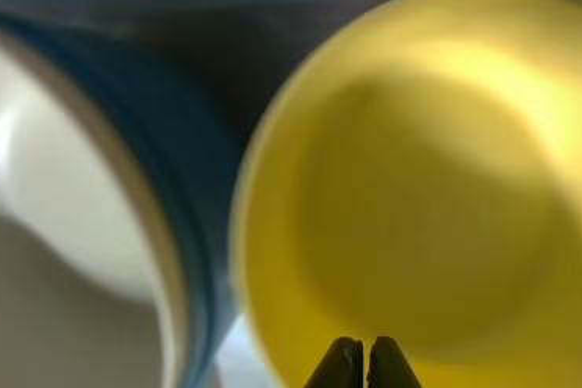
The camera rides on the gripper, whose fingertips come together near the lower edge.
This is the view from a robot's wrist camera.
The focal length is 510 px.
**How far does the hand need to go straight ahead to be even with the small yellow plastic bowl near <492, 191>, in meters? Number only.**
0.081

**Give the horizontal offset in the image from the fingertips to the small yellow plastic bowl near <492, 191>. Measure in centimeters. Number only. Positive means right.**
+4.3

